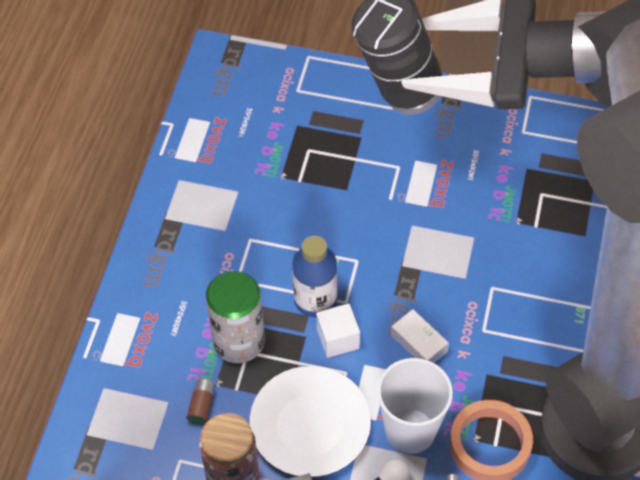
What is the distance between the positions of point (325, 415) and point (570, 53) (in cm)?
52.4

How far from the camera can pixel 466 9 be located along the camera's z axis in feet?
5.254

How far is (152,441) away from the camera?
1652 millimetres

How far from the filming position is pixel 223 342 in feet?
5.465

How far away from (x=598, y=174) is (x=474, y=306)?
0.542m

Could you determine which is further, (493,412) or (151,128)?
(151,128)

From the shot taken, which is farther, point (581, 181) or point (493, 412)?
point (581, 181)

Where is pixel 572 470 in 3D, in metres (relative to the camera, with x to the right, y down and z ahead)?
(0.298, 0.272, 1.605)

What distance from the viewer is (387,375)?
1.585m

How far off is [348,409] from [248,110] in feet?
1.609

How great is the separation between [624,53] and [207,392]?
64.5 centimetres

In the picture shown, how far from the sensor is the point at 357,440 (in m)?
1.635

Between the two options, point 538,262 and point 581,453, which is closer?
point 581,453

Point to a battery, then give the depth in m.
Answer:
(201, 402), 1.651 m

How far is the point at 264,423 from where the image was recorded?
5.417ft

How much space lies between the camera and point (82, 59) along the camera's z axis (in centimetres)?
289.3

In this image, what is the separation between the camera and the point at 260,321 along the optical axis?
1659 millimetres

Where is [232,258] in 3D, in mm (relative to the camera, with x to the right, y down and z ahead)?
(-115, 24, 1793)

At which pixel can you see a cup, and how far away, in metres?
(413,403), 1.657 metres
